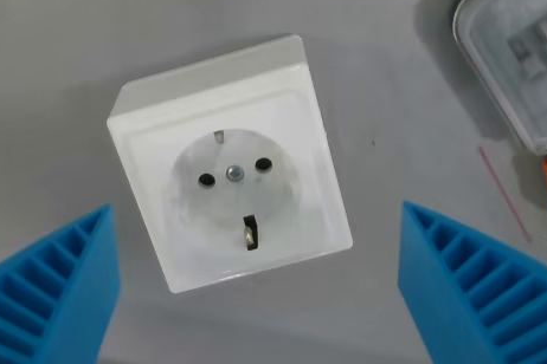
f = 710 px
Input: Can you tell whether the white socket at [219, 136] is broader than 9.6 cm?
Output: Nope
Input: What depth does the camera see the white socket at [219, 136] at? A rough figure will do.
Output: It's about 0.22 m away.
